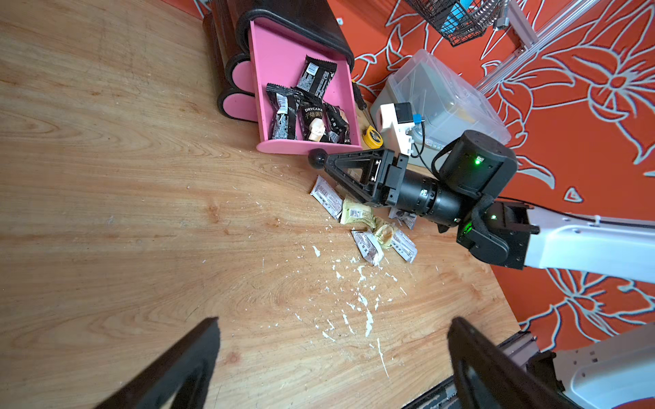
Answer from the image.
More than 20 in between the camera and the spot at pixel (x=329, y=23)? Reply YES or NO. NO
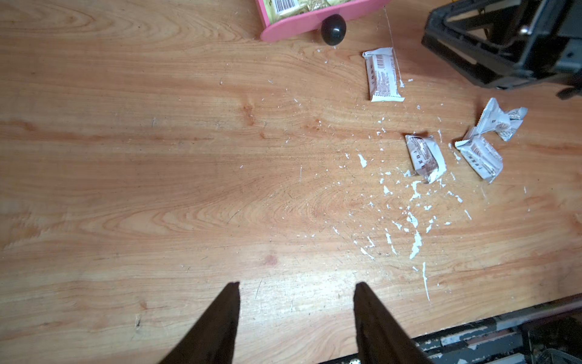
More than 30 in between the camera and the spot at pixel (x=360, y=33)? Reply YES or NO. NO
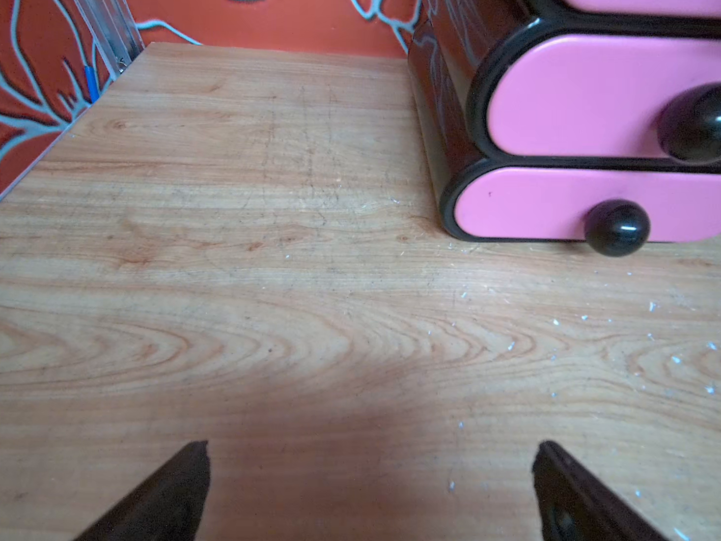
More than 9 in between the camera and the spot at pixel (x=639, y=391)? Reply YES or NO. NO
